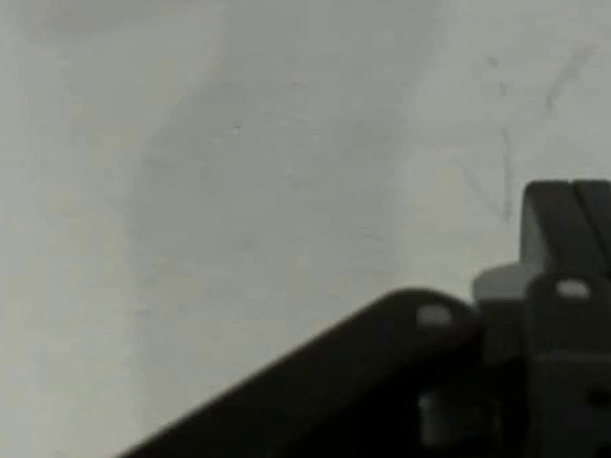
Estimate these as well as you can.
> Is point (141, 92) more remote from the camera than point (335, 68)? Answer yes or no.
Yes
> Depth of point (207, 16) from the viewer? Spell it out.
Three hundred eighty-one millimetres
> How far from point (395, 342) is point (276, 269)? Spell it out.
Two hundred fifty-five millimetres
> distance camera point (168, 231)
Spell it out.
Four hundred millimetres
> Quick one: depth of point (295, 261)? Spell it out.
Three hundred sixty-four millimetres
